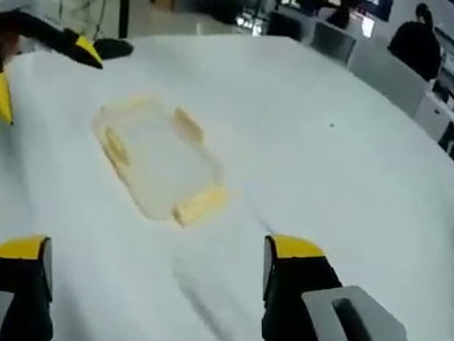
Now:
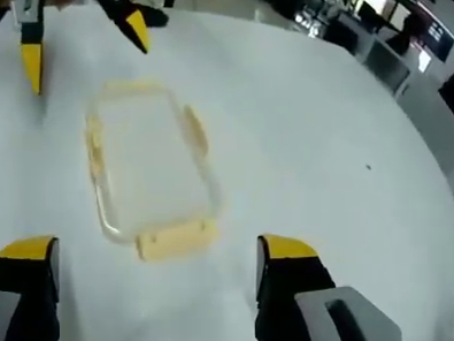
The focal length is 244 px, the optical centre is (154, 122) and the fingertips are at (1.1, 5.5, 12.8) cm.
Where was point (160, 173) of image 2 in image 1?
[172, 162]
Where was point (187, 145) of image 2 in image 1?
[183, 139]
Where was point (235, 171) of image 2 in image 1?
[228, 149]
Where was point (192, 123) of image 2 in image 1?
[184, 121]
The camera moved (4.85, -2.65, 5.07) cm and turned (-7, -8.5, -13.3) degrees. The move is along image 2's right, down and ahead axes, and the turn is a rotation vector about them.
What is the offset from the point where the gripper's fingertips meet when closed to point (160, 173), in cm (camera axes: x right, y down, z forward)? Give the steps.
In image 1: (172, 162)
Lens distortion: small
Without the rotation = (172, 162) rotated by (7, 8.5, 13.3) degrees = (202, 140)
Parallax in x = 202 - 160 = 42 px
Pixels from centre = 202 - 154 = 48 px
Depth = (focal length · move right - pixels from centre · move ahead) / parallax = (244 · 4.85 - 48 · 5.07) / 42 = (1183.4 - 243.36) / 42 = 940.04 / 42 = 22.4 cm
Right of the camera = (x - centre x) · depth / focal length = (160 - 154) · 22.4 / 244 = 0.6 cm
Down from the camera = (y - centre y) · depth / focal length = (173 - 122) · 22.4 / 244 = 4.7 cm
Offset = (right, down, depth) - fingertips = (0.6, 4.7, 22.4) - (1.1, 5.5, 12.8) = (-0.5, -0.8, 9.6) cm
Is that point where the fingertips would close? no
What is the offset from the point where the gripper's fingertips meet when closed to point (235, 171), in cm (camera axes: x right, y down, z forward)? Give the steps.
In image 1: (228, 149)
Lens distortion: small
Without the rotation = (228, 149) rotated by (7, 8.5, 13.3) degrees = (263, 141)
Parallax in y = 141 - 171 = -30 px
Pixels from centre = 141 - 122 = 19 px
Depth = (focal length · move down - pixels from centre · move ahead) / parallax = (244 · (-2.65) - 19 · 5.07) / (-30) = (-646.6 - 96.33) / (-30) = -742.93 / (-30) = 24.8 cm
Right of the camera ≈ 8.6 cm
Down from the camera ≈ 5.2 cm
Offset = (right, down, depth) - fingertips = (8.6, 5.2, 24.8) - (1.1, 5.5, 12.8) = (7.5, -0.3, 12.0) cm
Is that point where the fingertips would close? no
